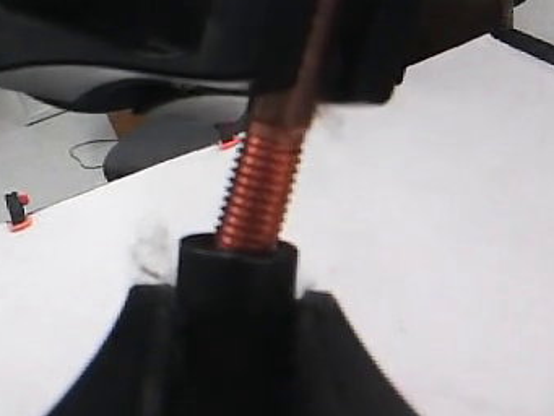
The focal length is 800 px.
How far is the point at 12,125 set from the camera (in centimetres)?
290.2

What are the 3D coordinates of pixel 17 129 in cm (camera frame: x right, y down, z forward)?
(-95.5, -28.8, 285.4)

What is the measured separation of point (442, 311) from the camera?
461 mm

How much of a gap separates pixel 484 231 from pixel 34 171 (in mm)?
2188

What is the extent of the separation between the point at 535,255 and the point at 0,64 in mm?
406

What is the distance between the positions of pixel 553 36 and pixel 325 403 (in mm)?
732

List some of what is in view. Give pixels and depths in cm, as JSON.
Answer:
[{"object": "black sleeve", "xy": [226, 382], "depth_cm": 11.2}]

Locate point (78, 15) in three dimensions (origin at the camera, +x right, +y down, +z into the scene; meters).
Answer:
(-0.033, -0.032, 0.130)

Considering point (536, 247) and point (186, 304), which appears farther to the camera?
point (536, 247)

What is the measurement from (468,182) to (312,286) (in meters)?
0.138

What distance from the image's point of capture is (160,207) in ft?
2.122

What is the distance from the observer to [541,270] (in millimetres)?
468

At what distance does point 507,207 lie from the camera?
525mm

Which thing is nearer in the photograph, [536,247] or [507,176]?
[536,247]

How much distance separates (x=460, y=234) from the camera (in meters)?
0.514

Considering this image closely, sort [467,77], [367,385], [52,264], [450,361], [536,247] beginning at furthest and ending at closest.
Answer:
1. [467,77]
2. [52,264]
3. [536,247]
4. [450,361]
5. [367,385]

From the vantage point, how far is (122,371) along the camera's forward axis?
0.091 metres

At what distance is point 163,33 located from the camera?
4.28 inches
